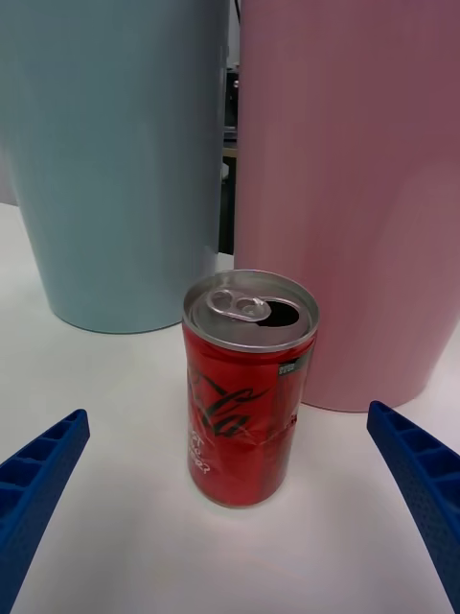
In reality, the can is 1.8 inches wide.
Along its longest axis, the can measures 4.3 inches.
The Euclidean distance from the light blue bin at [114, 163] to the can at [249, 383] measures 6.1 inches.
